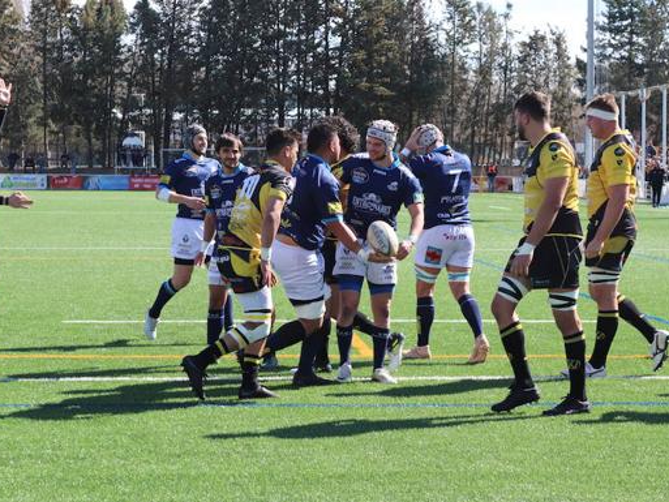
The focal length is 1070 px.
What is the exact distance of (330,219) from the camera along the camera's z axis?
773 cm

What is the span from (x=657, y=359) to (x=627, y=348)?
1401 millimetres

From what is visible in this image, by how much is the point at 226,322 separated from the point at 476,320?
242 cm

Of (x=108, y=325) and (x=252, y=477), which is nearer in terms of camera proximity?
(x=252, y=477)

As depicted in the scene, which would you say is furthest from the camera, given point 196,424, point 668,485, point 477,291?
point 477,291

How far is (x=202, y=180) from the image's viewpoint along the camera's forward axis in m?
11.0

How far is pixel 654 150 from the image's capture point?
52.3 meters

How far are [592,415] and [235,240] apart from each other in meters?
2.78

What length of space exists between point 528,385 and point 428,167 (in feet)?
9.53

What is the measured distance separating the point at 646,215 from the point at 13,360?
2882 centimetres

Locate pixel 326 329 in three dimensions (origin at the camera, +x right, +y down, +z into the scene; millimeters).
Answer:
(-65, 644, 8837)

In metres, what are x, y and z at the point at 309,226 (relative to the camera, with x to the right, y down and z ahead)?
(-0.18, -0.18, 7.92)

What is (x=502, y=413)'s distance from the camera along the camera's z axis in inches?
288

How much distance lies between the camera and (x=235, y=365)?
369 inches

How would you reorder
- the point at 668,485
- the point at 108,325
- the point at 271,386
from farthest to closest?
the point at 108,325, the point at 271,386, the point at 668,485

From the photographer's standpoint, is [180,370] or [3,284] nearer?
[180,370]

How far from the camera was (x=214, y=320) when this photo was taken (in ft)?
32.1

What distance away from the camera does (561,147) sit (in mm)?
7233

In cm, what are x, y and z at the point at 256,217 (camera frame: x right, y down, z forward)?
(-57, -24, 774)

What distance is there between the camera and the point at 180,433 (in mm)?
6688

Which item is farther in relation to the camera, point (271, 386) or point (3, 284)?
point (3, 284)

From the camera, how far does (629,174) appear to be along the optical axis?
26.6 ft

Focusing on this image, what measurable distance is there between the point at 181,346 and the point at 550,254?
4.40 m
